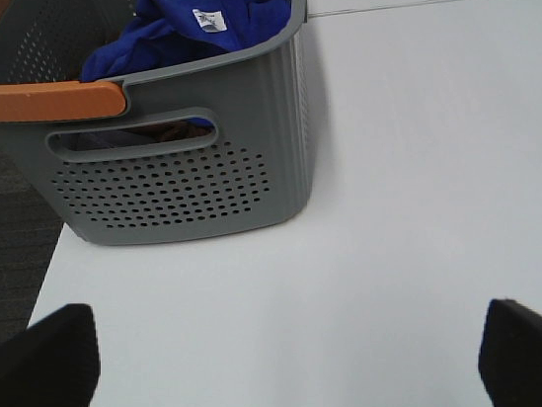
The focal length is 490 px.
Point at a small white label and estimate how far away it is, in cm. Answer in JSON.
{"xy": [209, 18], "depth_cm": 54.6}
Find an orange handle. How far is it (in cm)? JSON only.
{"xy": [49, 100], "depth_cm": 30.8}
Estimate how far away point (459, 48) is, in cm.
60.0
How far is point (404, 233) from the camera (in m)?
0.435
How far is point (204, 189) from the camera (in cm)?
39.7
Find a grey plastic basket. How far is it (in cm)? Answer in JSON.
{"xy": [183, 181], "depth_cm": 38.9}
